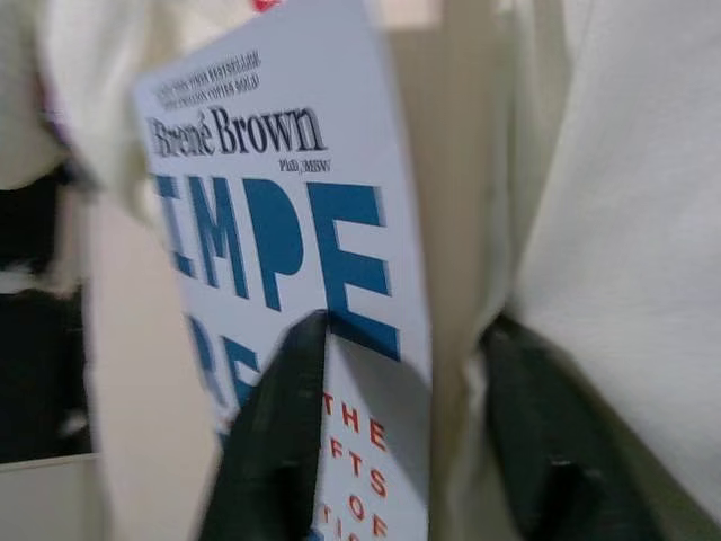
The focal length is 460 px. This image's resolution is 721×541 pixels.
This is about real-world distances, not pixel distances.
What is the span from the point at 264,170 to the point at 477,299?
2.41 inches

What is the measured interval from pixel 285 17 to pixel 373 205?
0.041 m

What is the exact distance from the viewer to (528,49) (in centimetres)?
8.1

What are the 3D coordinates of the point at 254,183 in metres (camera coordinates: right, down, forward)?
(-0.028, -0.022, 0.121)

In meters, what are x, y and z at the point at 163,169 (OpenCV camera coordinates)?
(-0.071, -0.036, 0.166)

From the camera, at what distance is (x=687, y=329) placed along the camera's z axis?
0.245 feet

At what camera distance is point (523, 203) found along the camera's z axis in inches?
3.45

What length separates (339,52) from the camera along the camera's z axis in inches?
3.19

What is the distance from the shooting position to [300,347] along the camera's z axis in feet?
0.289

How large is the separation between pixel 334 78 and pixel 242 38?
3.3 cm

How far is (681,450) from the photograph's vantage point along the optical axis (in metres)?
0.077

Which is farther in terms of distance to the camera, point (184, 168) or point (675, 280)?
point (184, 168)

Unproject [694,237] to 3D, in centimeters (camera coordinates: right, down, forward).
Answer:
(5.3, -0.5, 7.2)

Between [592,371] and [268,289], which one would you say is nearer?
[592,371]

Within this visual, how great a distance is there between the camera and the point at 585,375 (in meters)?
0.083

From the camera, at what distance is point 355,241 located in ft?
0.312

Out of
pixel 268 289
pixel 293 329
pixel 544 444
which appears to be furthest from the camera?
pixel 268 289

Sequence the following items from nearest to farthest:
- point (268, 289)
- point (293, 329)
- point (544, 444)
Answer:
point (544, 444)
point (293, 329)
point (268, 289)

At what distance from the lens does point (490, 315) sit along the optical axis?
3.62 inches

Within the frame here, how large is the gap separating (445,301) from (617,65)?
0.050m

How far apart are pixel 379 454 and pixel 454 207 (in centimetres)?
6.3

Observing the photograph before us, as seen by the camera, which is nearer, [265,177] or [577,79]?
[577,79]

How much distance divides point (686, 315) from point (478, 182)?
0.133 feet
